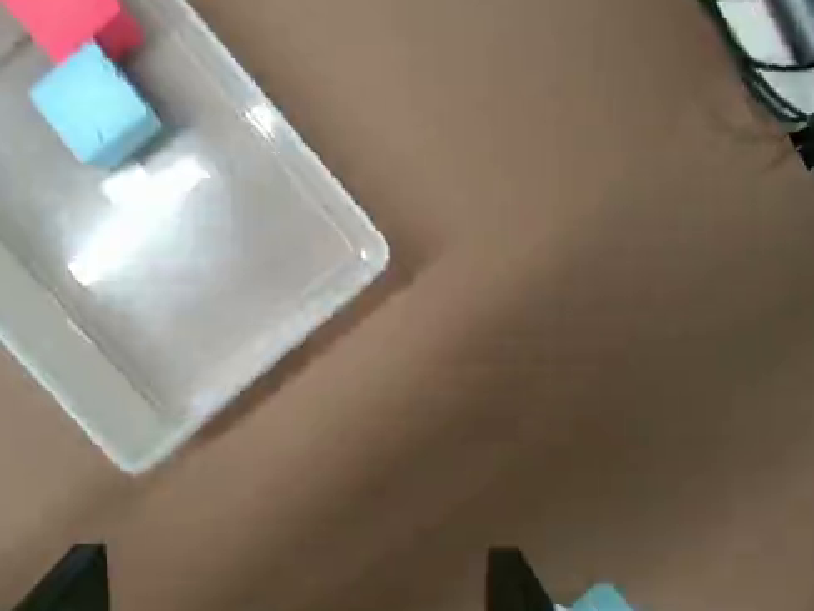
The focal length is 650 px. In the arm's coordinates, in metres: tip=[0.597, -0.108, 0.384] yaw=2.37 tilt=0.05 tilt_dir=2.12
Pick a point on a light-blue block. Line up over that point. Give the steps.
Light-blue block: at (94, 109)
Going straight down, the gripper lands at: (312, 344)
Gap right in the picture ≈ -0.150 m
Gap up in the picture ≈ 0.175 m
Picture right, in the arm's axes = (cos(yaw), sin(yaw)) = (cos(2.37), sin(2.37)) = (-0.717, 0.697)
Picture up, in the arm's axes = (-sin(yaw), cos(yaw)) = (-0.697, -0.717)
Move = gap right · picture right + gap up · picture up = -0.150 · (-0.717, 0.697) + 0.175 · (-0.697, -0.717) = (-0.014, -0.230) m
Target = tip + move = (0.597, -0.108) + (-0.014, -0.230) = (0.583, -0.338) m
Distance to move = √((-0.014)² + (-0.230)²) = 0.230 m
Lined up to begin with (within 0.02 m)? 0.230 ≥ 0.02, so no
